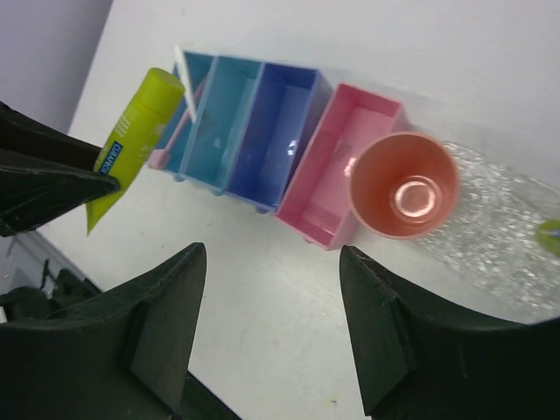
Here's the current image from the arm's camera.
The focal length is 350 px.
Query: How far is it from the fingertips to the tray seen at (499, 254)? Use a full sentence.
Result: The straight-line distance between the gripper tips and the tray seen at (499, 254) is 305 mm.
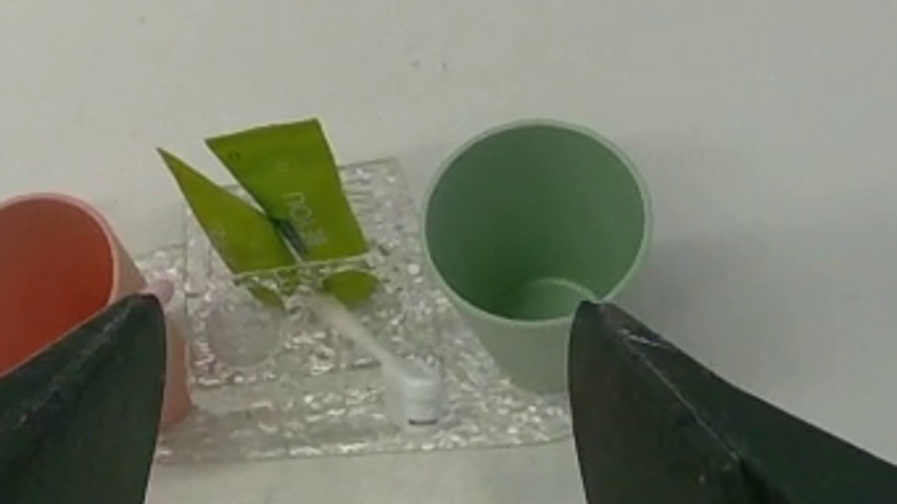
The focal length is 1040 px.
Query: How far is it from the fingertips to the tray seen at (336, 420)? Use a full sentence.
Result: The straight-line distance between the gripper tips and the tray seen at (336, 420) is 370 mm.
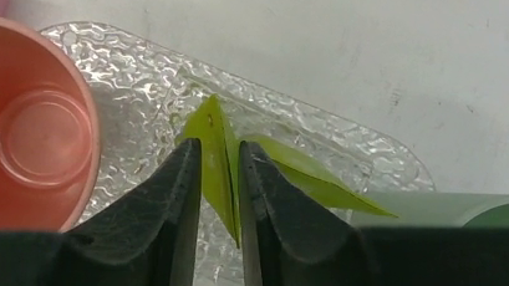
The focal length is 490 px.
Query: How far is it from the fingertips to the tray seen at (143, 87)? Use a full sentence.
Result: The straight-line distance between the gripper tips and the tray seen at (143, 87) is 154 mm.
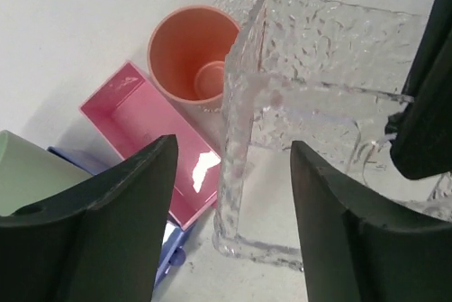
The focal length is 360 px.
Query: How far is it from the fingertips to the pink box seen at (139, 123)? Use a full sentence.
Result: The straight-line distance between the gripper tips and the pink box seen at (139, 123) is 300 mm.
